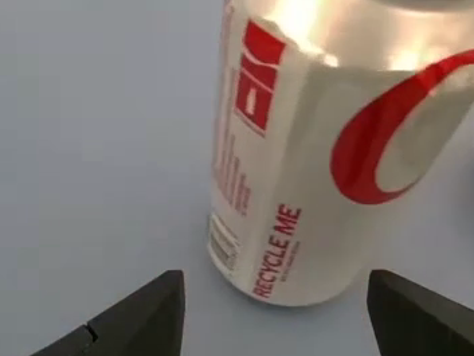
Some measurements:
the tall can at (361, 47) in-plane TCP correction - Right 15 mm, then up 57 mm
